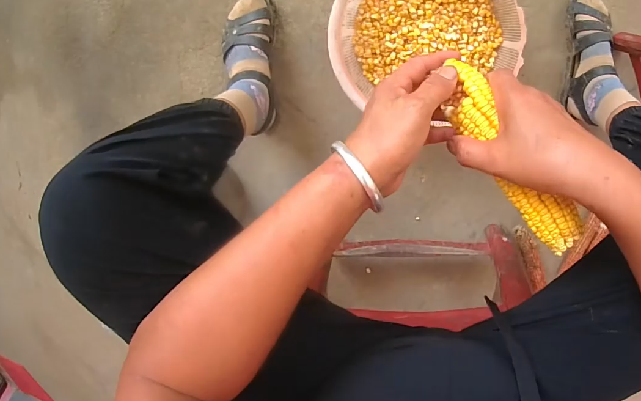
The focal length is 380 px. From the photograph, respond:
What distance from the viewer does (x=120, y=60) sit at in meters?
0.664

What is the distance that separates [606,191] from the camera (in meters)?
0.187

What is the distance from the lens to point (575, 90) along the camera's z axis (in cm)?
49.1

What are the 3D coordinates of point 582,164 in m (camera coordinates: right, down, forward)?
(0.166, -0.023, 0.197)

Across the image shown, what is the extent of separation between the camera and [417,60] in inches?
11.69

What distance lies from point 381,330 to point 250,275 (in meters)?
0.171

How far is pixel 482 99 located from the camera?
0.891 ft

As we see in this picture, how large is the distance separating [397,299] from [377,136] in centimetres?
63.5

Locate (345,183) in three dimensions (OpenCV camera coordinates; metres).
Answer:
(0.017, -0.012, 0.254)

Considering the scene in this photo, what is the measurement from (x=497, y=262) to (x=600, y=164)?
1.436 feet

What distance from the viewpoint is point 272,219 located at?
25.4 cm

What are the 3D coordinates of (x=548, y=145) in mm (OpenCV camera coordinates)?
(150, -37, 215)

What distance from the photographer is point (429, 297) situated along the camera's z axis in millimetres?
809

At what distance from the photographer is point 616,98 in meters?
0.401

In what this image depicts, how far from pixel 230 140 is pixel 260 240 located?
0.768 feet

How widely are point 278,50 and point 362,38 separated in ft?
0.510

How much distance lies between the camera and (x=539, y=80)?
54.3 centimetres
